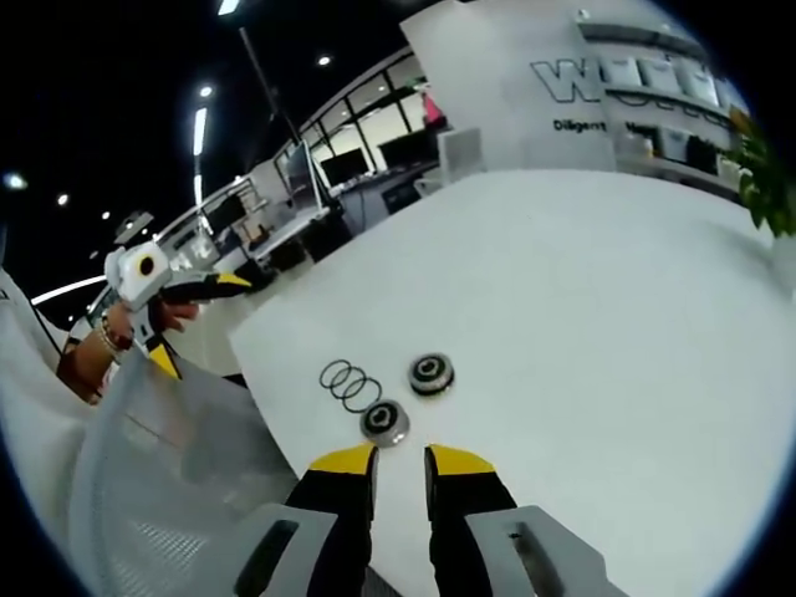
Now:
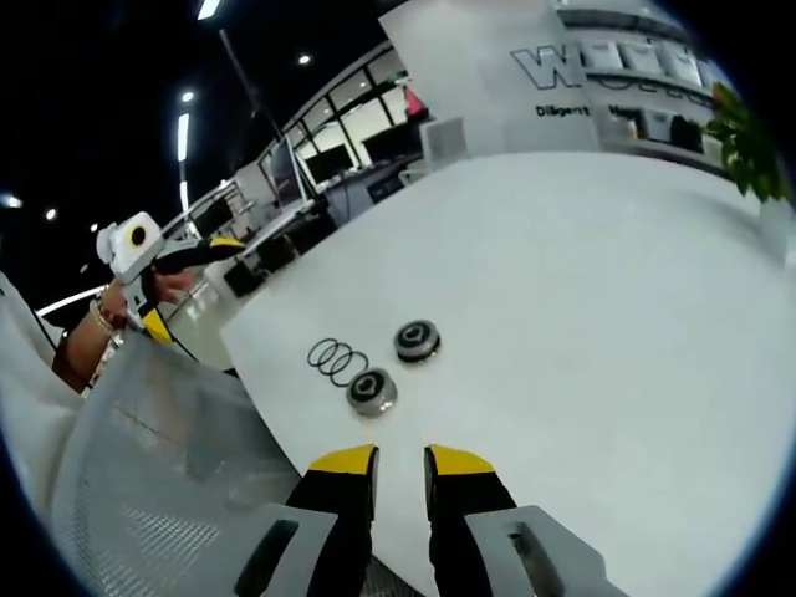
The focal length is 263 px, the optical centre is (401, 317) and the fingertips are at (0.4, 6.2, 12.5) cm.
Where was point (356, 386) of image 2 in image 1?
[370, 417]
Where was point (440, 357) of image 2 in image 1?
[454, 390]
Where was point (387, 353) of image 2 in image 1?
[401, 383]
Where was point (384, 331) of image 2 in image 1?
[398, 358]
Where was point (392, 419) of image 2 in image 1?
[404, 449]
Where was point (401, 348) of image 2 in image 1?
[415, 381]
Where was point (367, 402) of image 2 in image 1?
[381, 434]
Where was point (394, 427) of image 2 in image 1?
[406, 454]
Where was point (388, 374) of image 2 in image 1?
[402, 407]
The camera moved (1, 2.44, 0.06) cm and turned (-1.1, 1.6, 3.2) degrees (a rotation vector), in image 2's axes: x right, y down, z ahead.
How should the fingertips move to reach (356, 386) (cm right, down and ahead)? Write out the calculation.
Match in image 1: (370, 417)
Lens distortion: too large to triangulate
Depth ≈ 21.5 cm
Right of the camera ≈ -3.8 cm
Down from the camera ≈ 5.8 cm
Offset = (right, down, depth) - fingertips = (-3.8, 5.8, 21.5) - (0.4, 6.2, 12.5) = (-4.2, -0.4, 9.0) cm
Between the fingers? no
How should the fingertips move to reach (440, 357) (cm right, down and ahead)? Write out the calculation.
Match in image 1: (454, 390)
Lens distortion: too large to triangulate
Depth ≈ 23.3 cm
Right of the camera ≈ 3.6 cm
Down from the camera ≈ 3.5 cm
Offset = (right, down, depth) - fingertips = (3.6, 3.5, 23.3) - (0.4, 6.2, 12.5) = (3.2, -2.7, 10.8) cm
Between the fingers? no
